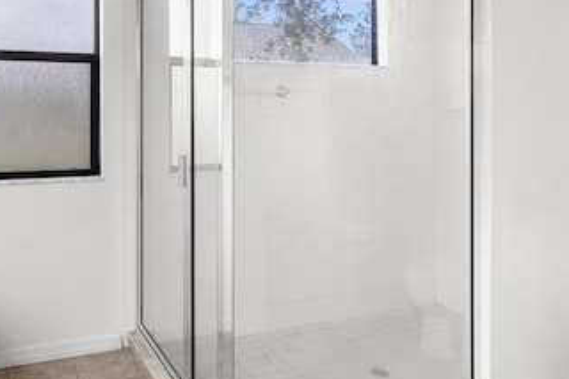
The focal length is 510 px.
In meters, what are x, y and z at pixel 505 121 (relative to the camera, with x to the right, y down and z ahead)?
(0.82, -0.28, 2.15)

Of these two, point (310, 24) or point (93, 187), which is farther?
point (93, 187)

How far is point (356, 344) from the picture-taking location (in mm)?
2282

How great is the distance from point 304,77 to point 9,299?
64.4 inches

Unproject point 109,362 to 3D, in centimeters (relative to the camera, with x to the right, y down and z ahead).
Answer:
(-83, 80, 238)

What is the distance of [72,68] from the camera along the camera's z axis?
2270mm

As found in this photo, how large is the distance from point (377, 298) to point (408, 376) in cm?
29

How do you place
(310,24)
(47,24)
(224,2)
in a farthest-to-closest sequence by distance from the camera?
(47,24) → (310,24) → (224,2)

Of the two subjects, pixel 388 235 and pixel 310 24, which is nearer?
pixel 310 24

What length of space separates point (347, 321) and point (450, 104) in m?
0.97

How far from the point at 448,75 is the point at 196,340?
141cm

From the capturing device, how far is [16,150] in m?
2.20

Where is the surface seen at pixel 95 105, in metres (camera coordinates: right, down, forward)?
(-0.93, -0.41, 2.34)

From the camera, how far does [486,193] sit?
7.09 feet

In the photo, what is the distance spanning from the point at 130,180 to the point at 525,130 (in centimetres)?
168

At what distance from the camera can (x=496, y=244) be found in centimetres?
219

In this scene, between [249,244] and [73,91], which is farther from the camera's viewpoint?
[73,91]

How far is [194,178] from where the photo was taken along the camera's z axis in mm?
1821

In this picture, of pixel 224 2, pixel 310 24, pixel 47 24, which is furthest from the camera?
pixel 47 24

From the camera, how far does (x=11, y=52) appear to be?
2099 millimetres

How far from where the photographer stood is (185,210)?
6.21 ft

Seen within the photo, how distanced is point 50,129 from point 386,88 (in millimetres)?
1522

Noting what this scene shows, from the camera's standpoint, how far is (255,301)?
1.97 m
